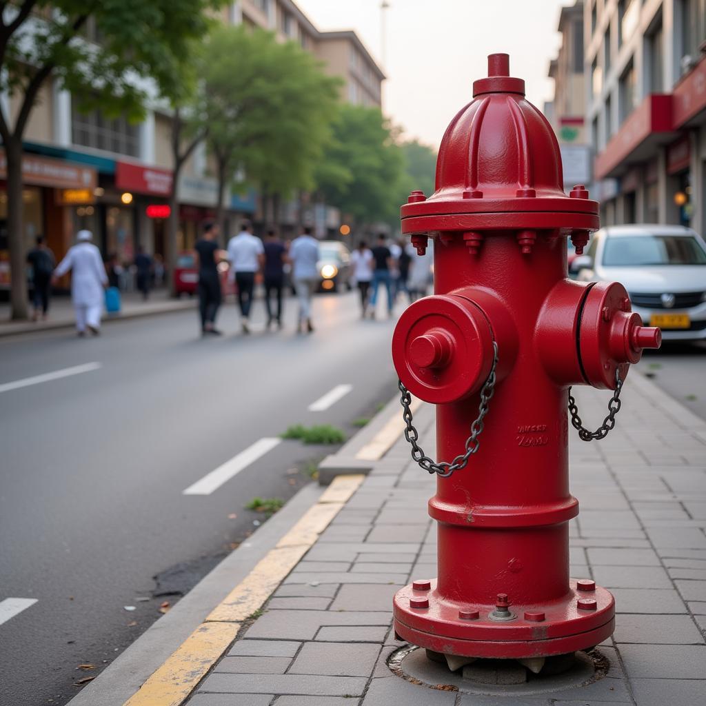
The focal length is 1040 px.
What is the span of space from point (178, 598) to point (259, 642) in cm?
117

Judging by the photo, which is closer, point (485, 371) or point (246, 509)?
point (485, 371)

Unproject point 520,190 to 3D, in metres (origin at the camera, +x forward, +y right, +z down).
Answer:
(3.00, 0.48, -0.47)

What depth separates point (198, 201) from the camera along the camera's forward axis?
46062mm

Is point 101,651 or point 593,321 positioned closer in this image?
point 593,321

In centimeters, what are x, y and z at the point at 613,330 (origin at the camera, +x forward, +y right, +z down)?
(306, 77, -7)

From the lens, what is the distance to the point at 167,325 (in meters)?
22.2

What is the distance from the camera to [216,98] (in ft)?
131

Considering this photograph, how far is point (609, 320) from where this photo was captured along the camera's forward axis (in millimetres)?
3057

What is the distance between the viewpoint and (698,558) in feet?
14.2

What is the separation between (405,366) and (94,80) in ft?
67.1

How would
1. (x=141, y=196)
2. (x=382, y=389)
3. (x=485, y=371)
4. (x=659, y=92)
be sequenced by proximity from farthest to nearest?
1. (x=141, y=196)
2. (x=659, y=92)
3. (x=382, y=389)
4. (x=485, y=371)

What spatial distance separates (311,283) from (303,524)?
14.4m

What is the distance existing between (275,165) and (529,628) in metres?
38.6

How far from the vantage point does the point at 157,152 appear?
4144 cm

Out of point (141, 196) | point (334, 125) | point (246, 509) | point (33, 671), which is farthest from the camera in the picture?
point (334, 125)

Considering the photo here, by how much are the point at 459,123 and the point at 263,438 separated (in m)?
5.64

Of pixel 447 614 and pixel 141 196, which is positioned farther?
pixel 141 196

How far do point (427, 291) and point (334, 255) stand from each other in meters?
6.49

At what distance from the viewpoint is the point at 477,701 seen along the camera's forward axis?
2.90m

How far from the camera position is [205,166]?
4778 cm

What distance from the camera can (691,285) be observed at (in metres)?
14.0

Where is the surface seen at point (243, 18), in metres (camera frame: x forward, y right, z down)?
(56.12, -5.94, -18.08)
